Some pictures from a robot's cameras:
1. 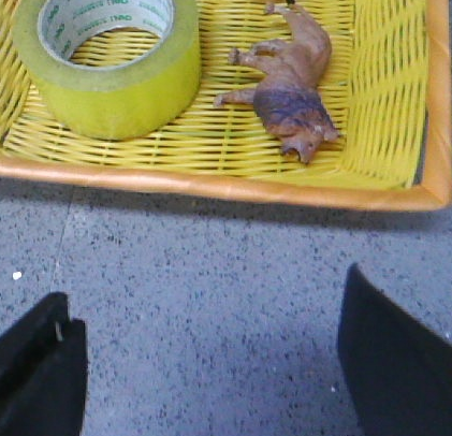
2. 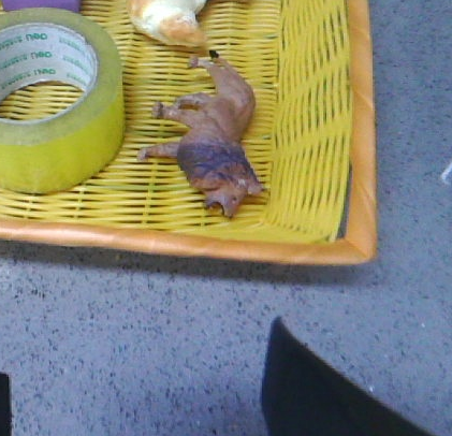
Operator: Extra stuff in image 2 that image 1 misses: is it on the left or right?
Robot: right
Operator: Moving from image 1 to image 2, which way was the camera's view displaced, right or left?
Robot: right
